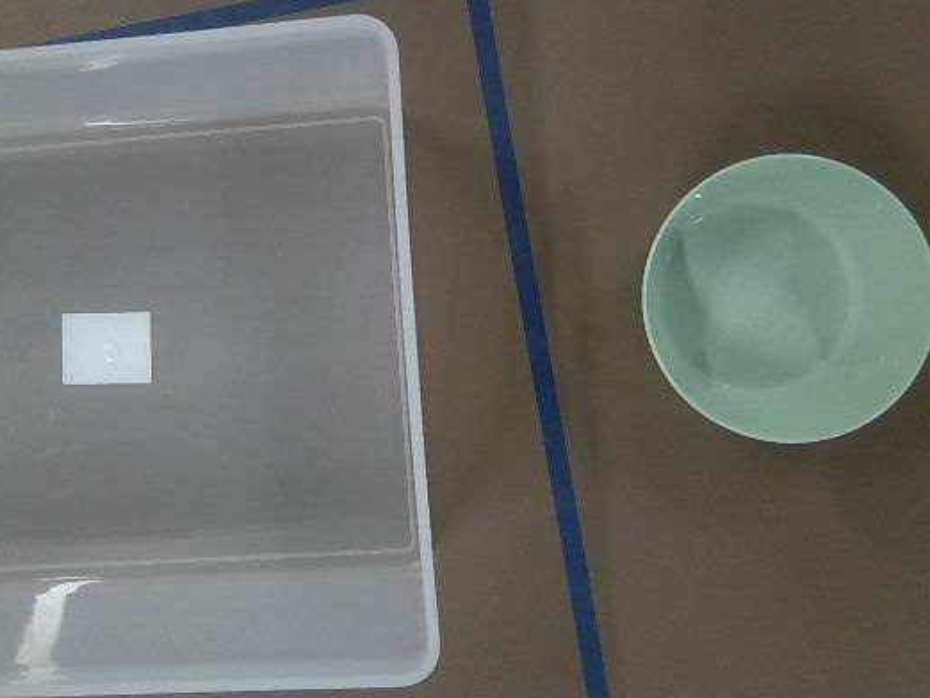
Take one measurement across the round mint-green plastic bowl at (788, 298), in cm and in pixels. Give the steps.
Real size ~ 12.1 cm
Edge pixels: (790, 154), (790, 444)
Size in the image = 444 - 154 = 290 px
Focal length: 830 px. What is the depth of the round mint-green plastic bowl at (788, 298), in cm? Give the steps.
Distance from the camera = focal length * real size / size in the image = 830 * 12.1 / 290 = 34.6 cm
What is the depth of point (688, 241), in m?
0.385
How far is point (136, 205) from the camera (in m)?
0.404
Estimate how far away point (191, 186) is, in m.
0.402
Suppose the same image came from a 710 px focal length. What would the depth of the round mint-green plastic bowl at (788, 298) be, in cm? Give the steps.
Distance from the camera = focal length * real size / size in the image = 710 * 12.1 / 290 = 29.6 cm
